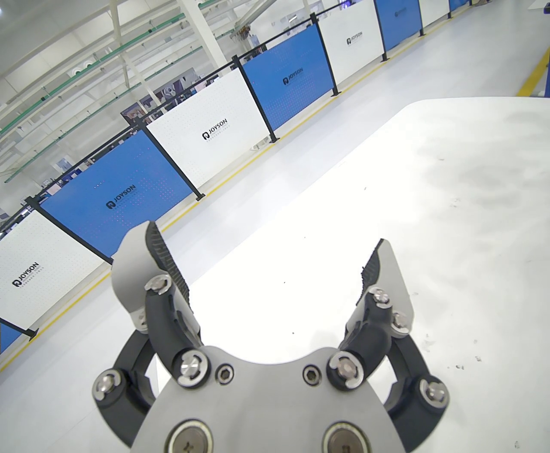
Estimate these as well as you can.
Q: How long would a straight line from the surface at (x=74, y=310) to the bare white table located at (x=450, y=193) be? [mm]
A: Approx. 3225 mm.
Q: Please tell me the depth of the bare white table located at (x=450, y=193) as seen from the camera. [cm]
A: Approx. 34.3 cm.
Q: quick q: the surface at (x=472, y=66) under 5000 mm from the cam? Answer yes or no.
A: Yes.
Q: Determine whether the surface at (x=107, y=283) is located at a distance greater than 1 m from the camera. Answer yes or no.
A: Yes.
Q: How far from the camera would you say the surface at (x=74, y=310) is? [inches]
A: Approx. 85.4 in.
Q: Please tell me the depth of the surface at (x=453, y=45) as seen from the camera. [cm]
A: Approx. 254.2 cm.
